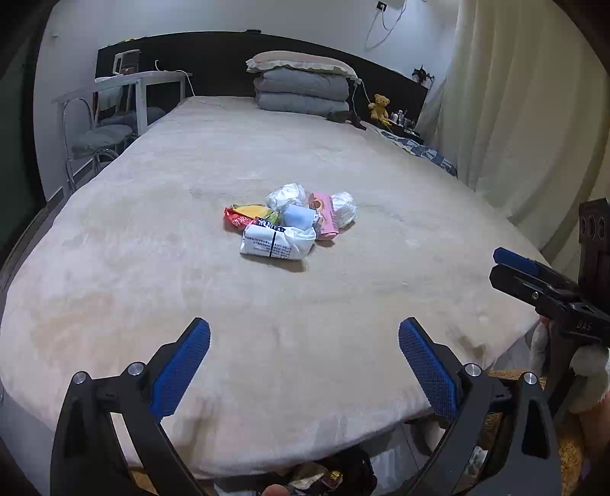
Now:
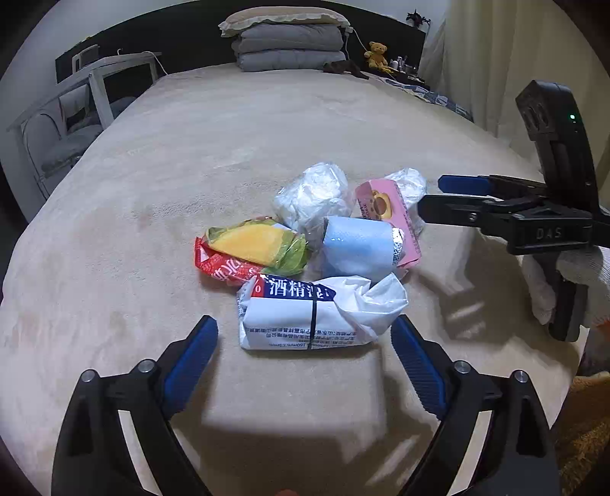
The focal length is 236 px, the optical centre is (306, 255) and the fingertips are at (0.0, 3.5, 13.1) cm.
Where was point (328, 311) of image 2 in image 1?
[280, 235]
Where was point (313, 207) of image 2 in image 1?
[284, 200]
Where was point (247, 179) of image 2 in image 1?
[254, 187]
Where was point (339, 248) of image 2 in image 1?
[290, 216]
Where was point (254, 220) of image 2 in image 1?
[255, 204]
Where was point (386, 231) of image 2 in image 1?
[313, 212]
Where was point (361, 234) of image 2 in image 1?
[301, 211]
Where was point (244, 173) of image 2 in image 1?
[254, 184]
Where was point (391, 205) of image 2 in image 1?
[323, 205]
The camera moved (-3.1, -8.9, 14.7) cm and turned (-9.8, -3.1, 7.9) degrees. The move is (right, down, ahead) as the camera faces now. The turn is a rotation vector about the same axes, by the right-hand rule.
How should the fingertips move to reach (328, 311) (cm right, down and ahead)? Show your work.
Same point in image 1: (280, 235)
Lens distortion: small
Corrected for the turn = (280, 235) rotated by (9.8, 3.1, -7.9) degrees = (287, 197)
Parallax in y = 197 − 311 = -114 px
Pixels from centre = 197 − 255 = -58 px
Depth = (focal length × move down − pixels from centre × move ahead) / parallax = (236 × (-8.9) − (-58) × 14.7) / (-114) = (-2100.4 − (-852.6)) / (-114) = -1247.8 / (-114) = 10.9 cm
Right of the camera = (x − centre x) × depth / focal length = (328 − 306) × 10.9 / 236 = 1.0 cm
Down from the camera = (y − centre y) × depth / focal length = (311 − 255) × 10.9 / 236 = 2.6 cm
From the fingertips = (right, down, depth) − fingertips = (1.0, 2.6, 10.9) − (0.0, 3.5, 13.1) = (1.0, -0.9, -2.2) cm
Between the fingers? maybe
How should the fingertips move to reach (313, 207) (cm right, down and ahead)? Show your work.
Same point in image 1: (284, 200)
Lens distortion: small
Corrected for the turn = (284, 200) rotated by (9.8, 3.1, -7.9) degrees = (285, 159)
Parallax in y = 159 − 207 = -48 px
Pixels from centre = 159 − 255 = -96 px
Depth = (focal length × move down − pixels from centre × move ahead) / parallax = (236 × (-8.9) − (-96) × 14.7) / (-48) = (-2100.4 − (-1411.2)) / (-48) = -689.2 / (-48) = 14.4 cm
Right of the camera = (x − centre x) × depth / focal length = (313 − 306) × 14.4 / 236 = 0.4 cm
Down from the camera = (y − centre y) × depth / focal length = (207 − 255) × 14.4 / 236 = -2.9 cm
From the fingertips = (right, down, depth) − fingertips = (0.4, -2.9, 14.4) − (0.0, 3.5, 13.1) = (0.4, -6.4, 1.3) cm
Between the fingers? no
